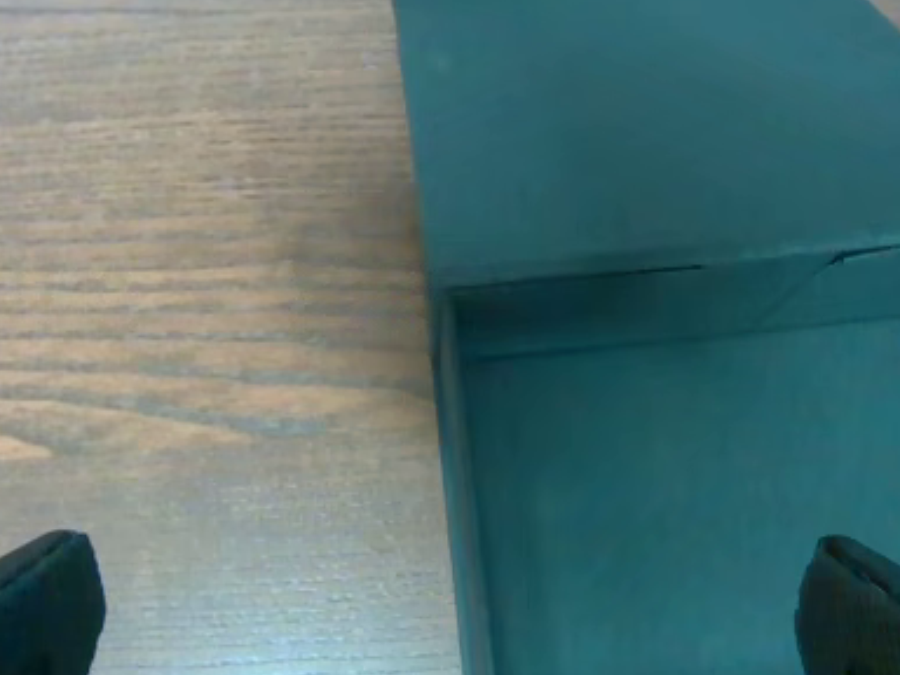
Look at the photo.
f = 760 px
The forward distance from the fingertips along the gripper's axis to the box at pixel (x=783, y=343) is 19 centimeters.
The lateral move that lines the hand up with the box at pixel (x=783, y=343) is 13 centimeters to the right.
